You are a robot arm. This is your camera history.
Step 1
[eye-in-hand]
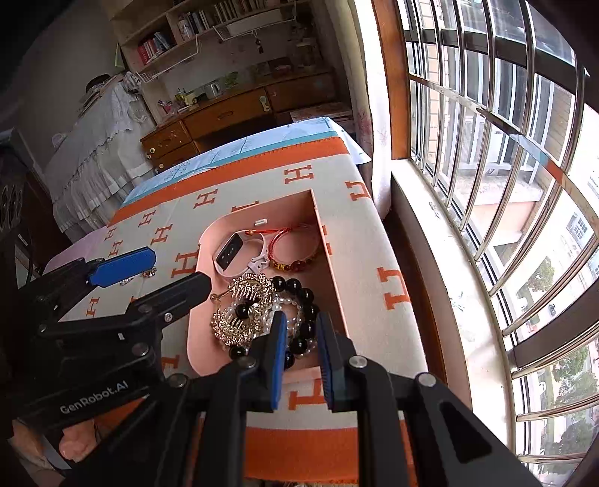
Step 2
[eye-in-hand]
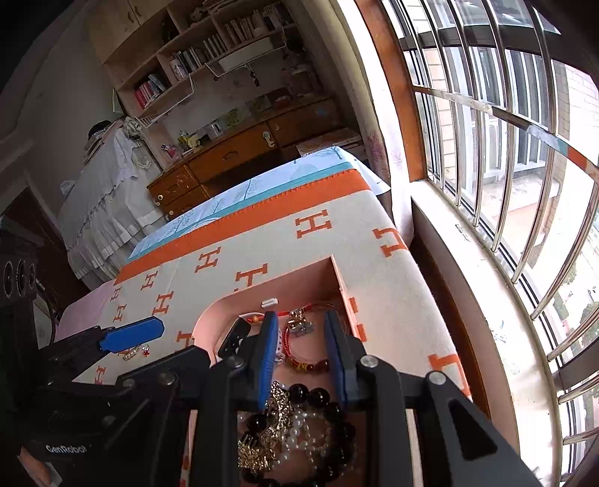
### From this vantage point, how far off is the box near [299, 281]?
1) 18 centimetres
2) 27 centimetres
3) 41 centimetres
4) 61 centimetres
1) 18 centimetres

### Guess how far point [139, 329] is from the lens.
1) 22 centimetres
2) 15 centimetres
2) 15 centimetres

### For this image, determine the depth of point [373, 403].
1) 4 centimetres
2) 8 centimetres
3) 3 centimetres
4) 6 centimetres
4) 6 centimetres

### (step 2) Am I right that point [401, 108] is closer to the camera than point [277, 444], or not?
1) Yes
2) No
2) No

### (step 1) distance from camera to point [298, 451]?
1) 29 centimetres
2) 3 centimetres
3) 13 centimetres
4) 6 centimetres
3) 13 centimetres

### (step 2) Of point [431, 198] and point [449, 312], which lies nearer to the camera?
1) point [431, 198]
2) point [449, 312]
2) point [449, 312]

